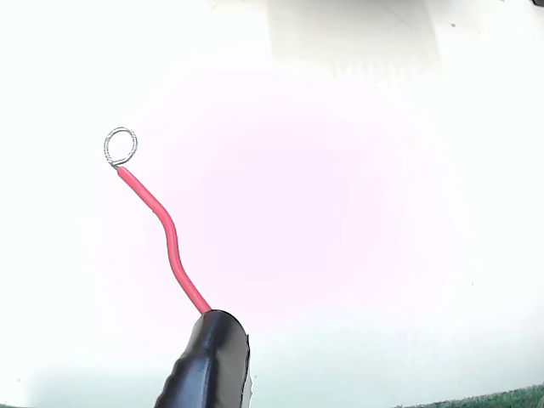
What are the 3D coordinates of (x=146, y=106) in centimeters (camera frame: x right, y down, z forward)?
(-7.1, -5.0, 28.6)

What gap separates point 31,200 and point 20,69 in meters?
0.093

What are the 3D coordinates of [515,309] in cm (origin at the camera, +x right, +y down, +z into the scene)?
(9.9, 4.5, 23.4)

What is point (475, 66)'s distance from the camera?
0.289 metres

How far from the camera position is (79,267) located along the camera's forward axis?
24.9cm

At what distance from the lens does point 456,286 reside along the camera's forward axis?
0.787 ft

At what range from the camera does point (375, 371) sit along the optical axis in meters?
0.226

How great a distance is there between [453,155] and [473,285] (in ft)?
0.211

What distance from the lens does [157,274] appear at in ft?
0.811

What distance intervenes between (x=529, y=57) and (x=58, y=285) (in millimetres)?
272

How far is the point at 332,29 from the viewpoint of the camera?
0.993ft

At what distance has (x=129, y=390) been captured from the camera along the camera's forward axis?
0.225 meters

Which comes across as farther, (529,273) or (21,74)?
(21,74)

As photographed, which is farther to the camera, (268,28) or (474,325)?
(268,28)

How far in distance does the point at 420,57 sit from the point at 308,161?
0.286ft

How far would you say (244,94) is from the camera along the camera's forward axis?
0.937 ft

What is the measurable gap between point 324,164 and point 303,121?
2.5 cm

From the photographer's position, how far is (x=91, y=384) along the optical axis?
0.226 m

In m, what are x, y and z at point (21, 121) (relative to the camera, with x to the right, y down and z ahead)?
(-0.146, -0.046, 0.286)

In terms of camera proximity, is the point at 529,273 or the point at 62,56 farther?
the point at 62,56

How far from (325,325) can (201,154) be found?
0.099 meters
